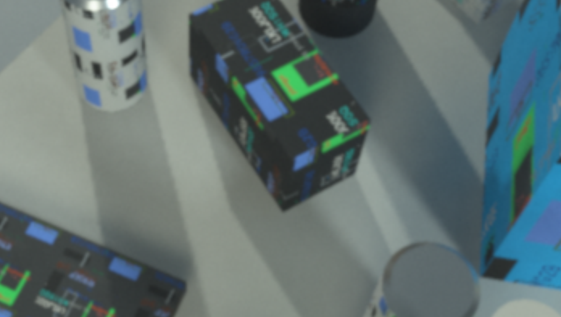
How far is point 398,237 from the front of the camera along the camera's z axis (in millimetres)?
717

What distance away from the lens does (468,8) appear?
2.626ft

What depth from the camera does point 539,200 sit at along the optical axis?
1.961ft

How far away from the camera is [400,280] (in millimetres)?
558

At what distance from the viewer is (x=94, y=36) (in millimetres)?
656

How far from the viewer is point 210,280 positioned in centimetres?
69.2

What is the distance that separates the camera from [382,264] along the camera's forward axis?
2.317ft

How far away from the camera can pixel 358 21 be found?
0.777 meters
